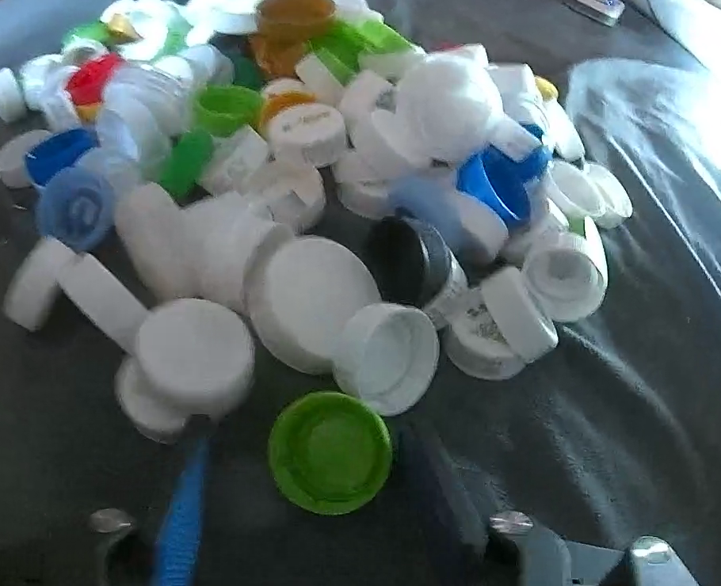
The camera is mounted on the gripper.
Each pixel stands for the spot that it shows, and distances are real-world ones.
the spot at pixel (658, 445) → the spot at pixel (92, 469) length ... 18.0cm
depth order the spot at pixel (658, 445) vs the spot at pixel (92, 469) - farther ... the spot at pixel (658, 445)
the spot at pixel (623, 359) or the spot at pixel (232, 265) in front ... the spot at pixel (232, 265)
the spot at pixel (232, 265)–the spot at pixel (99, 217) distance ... 6.0cm
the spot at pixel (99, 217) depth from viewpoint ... 14.7cm
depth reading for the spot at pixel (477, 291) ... 14.7cm
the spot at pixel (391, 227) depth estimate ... 14.5cm
